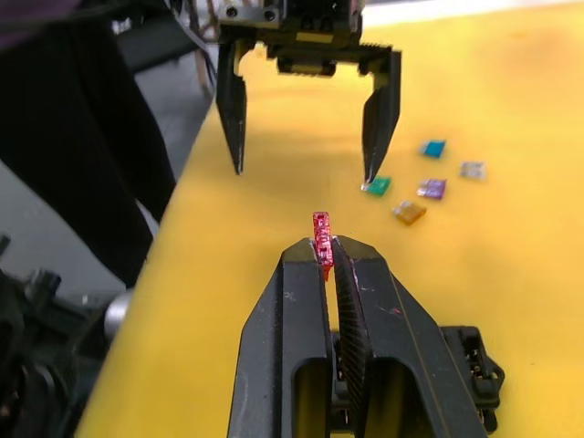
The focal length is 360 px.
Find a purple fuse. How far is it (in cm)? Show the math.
Position in the image: (432, 188)
Edge pixels: (418, 188), (444, 190)
Span in pixels = sqrt((444 - 418)**2 + (190 - 188)**2) = 26 px
Real span ~ 1.9 cm
Depth = focal length * real span / span in pixels = 360 * 1.9 / 26 = 26.3 cm
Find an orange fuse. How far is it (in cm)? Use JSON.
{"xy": [408, 211], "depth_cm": 25.8}
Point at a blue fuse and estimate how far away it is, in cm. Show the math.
Position in the image: (433, 148)
Edge pixels: (421, 149), (443, 149)
Span in pixels = 443 - 421 = 22 px
Real span ~ 1.8 cm
Depth = focal length * real span / span in pixels = 360 * 1.8 / 22 = 29.5 cm
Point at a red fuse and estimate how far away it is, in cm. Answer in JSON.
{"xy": [320, 230], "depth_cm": 10.4}
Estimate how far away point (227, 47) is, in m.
0.188
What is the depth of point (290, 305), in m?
0.066
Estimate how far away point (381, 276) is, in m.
0.073
